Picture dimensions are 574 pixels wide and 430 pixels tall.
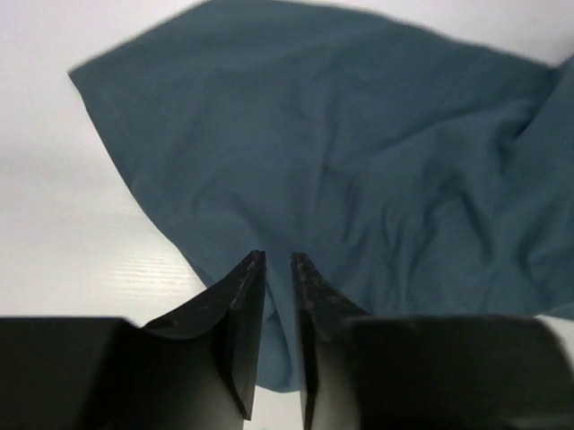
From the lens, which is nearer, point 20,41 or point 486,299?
point 20,41

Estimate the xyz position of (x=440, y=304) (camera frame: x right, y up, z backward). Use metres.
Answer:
(0.134, -0.075, -0.309)

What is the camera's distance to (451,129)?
0.951 feet

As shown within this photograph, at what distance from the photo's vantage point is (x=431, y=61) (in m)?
0.281

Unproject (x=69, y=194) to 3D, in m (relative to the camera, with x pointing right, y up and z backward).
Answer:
(-0.174, 0.020, -0.275)

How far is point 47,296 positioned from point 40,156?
11.4cm

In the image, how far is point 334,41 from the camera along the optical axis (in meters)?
0.273

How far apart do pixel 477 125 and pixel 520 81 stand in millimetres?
51

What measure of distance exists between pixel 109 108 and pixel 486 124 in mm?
304

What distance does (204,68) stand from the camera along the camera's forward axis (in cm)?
26.9

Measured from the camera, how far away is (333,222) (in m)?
0.294

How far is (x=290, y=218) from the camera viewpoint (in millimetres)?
290

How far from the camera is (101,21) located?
259 mm

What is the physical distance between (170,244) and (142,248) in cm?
2.3

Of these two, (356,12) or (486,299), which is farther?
(486,299)

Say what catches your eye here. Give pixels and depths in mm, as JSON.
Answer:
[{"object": "teal t-shirt", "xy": [341, 152], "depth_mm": 286}]

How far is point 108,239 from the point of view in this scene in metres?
0.282
